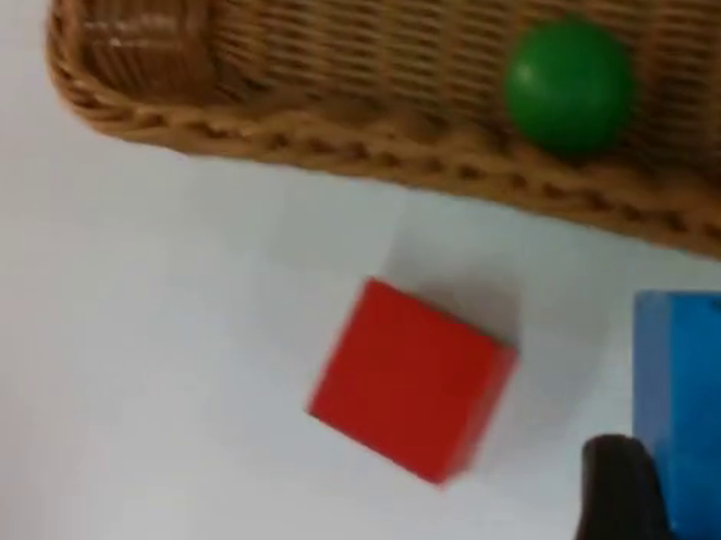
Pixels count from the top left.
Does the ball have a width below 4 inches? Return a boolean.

True

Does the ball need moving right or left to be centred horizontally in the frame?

Left.

